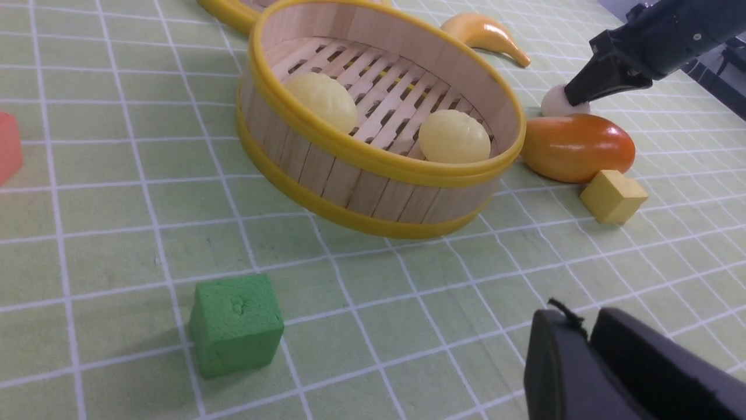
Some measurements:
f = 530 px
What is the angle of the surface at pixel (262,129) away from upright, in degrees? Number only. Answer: 0
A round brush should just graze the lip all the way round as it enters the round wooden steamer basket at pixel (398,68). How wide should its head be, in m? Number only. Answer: 0.201
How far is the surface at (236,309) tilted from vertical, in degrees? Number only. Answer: 89
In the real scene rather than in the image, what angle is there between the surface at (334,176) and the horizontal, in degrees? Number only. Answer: 88
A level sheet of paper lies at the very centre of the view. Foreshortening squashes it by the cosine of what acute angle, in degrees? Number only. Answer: 49
